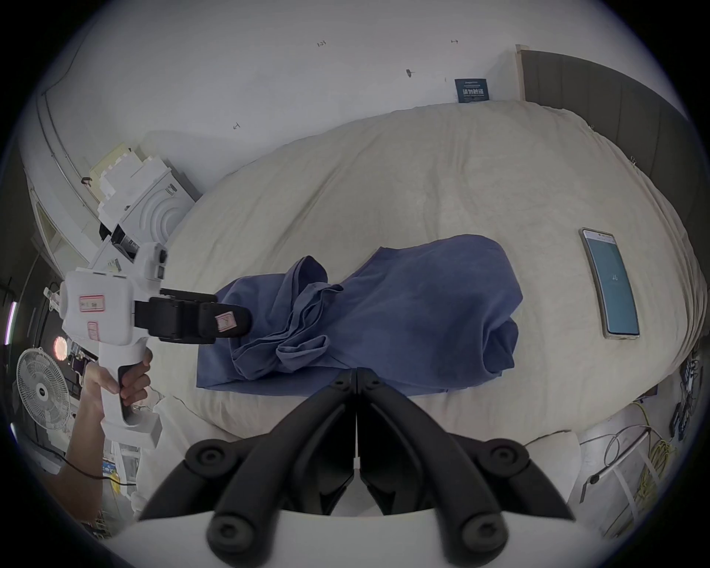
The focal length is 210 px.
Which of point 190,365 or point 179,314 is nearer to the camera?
point 179,314

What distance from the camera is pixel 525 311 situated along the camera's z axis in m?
0.170

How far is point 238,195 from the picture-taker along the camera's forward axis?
0.656 metres

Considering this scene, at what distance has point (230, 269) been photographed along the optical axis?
0.379m

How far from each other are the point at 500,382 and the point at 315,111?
1247mm

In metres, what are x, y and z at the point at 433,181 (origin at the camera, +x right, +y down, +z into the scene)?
(0.135, -0.176, 0.317)

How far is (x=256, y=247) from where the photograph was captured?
1.260ft

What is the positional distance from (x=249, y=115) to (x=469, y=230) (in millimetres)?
1284

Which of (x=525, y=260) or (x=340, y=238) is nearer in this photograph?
(x=525, y=260)

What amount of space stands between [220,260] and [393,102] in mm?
1044

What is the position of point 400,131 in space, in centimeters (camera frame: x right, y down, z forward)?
(13.7, -45.7, 51.0)

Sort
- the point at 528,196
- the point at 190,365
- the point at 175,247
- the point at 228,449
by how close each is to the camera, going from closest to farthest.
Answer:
the point at 228,449 → the point at 528,196 → the point at 190,365 → the point at 175,247

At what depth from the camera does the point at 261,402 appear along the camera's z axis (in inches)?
8.54

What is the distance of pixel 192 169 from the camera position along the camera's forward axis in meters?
1.067

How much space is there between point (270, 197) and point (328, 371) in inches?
19.07

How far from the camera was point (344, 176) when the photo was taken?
0.420 metres

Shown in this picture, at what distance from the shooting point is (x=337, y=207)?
0.363 m

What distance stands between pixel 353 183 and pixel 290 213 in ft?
0.468

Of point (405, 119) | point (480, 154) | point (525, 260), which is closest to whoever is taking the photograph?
point (525, 260)

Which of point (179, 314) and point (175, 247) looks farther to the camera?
point (175, 247)

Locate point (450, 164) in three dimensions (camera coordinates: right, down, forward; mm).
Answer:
(181, -226, 330)

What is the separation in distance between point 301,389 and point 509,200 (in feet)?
1.249

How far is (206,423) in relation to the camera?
0.234 metres
